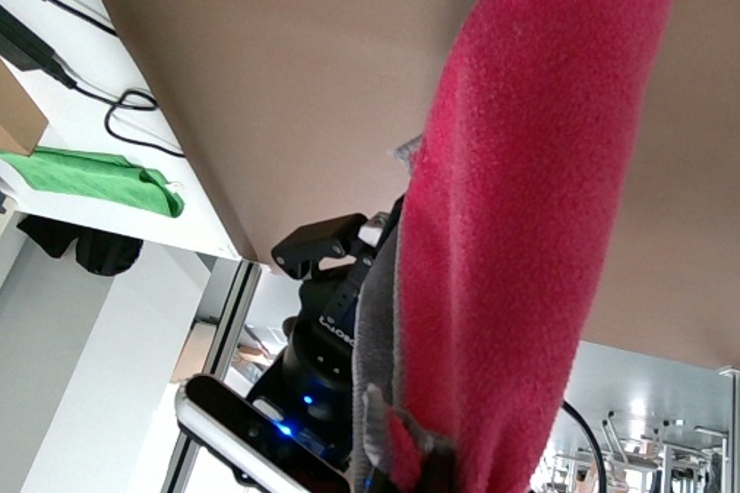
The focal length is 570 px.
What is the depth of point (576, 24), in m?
0.179
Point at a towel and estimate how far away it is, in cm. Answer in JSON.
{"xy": [521, 161], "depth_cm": 17.2}
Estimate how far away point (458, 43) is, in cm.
18.9
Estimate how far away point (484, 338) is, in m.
0.162
